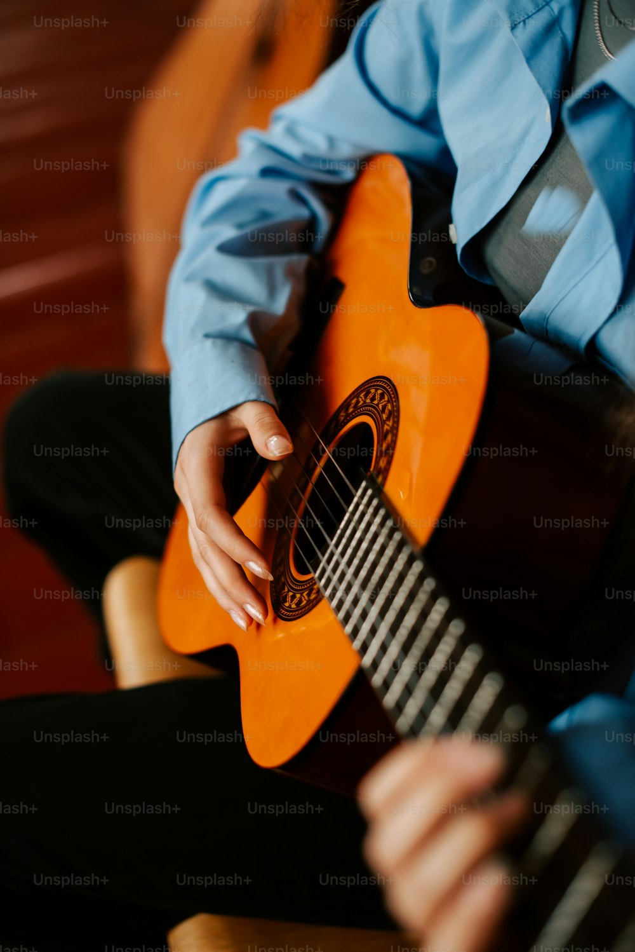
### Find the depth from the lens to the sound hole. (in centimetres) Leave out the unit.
56.6

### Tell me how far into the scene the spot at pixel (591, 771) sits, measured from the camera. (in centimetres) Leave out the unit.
43.1

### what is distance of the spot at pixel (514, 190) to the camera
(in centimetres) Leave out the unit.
56.9

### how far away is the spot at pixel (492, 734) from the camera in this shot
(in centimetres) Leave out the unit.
40.8

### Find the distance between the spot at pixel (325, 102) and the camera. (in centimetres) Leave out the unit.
70.0

